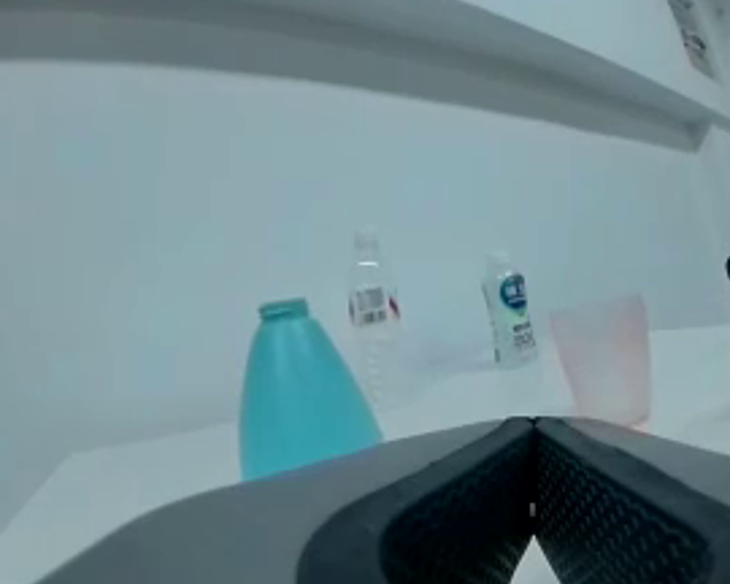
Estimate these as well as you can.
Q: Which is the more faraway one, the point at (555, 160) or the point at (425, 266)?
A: The point at (555, 160)
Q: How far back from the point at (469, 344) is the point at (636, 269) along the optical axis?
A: Approx. 25.5 centimeters
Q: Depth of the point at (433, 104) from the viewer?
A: Approx. 86.2 centimeters
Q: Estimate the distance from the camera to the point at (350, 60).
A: Approx. 80.0 centimeters
